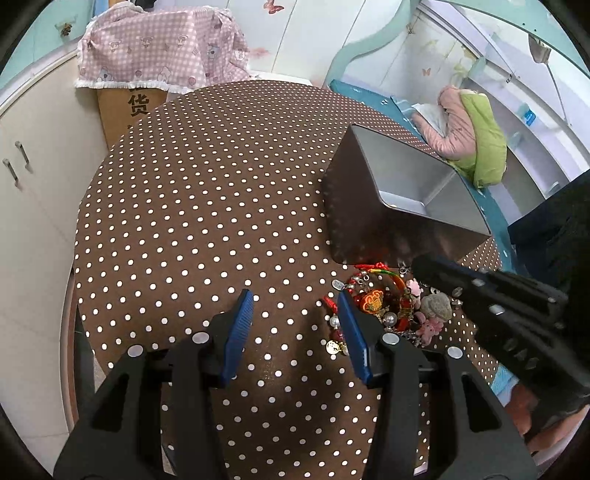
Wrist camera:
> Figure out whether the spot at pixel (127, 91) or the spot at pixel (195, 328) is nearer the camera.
The spot at pixel (195, 328).
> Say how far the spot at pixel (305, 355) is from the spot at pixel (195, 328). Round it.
Approx. 3 inches.
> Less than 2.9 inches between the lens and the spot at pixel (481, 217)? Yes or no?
No.
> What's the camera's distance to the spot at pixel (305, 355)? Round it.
Approx. 5 inches.
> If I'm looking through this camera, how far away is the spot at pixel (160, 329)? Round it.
Approx. 4 inches.
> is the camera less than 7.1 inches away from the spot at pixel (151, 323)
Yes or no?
Yes.
